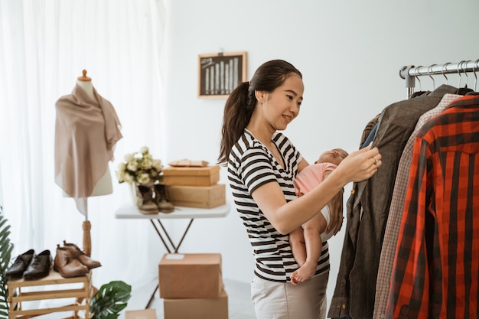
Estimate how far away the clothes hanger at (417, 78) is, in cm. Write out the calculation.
Edge pixels: (413, 65), (412, 97)
Actual size across the view: about 11.2 cm
Apparent size = sqrt((413 - 412)^2 + (97 - 65)^2) = 32 px
Focal length: about 470 px
Depth = focal length * actual size / apparent size = 470 * 11.2 / 32 = 164.5 cm
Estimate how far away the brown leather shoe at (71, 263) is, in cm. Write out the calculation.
Edge pixels: (57, 245), (86, 274)
Actual size across the view: about 22.0 cm
Apparent size = sqrt((86 - 57)^2 + (274 - 245)^2) = 41 px
Depth = focal length * actual size / apparent size = 470 * 22.0 / 41 = 252.2 cm
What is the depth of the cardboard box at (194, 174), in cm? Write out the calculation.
Edge pixels: (163, 177), (219, 175)
Actual size across the view: about 37.6 cm
Apparent size = sqrt((219 - 163)^2 + (177 - 175)^2) = 56 px
Depth = focal length * actual size / apparent size = 470 * 37.6 / 56 = 315.6 cm
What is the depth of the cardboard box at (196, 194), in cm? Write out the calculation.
Edge pixels: (168, 198), (226, 195)
Actual size across the view: about 37.6 cm
Apparent size = sqrt((226 - 168)^2 + (198 - 195)^2) = 58 px
Depth = focal length * actual size / apparent size = 470 * 37.6 / 58 = 304.7 cm
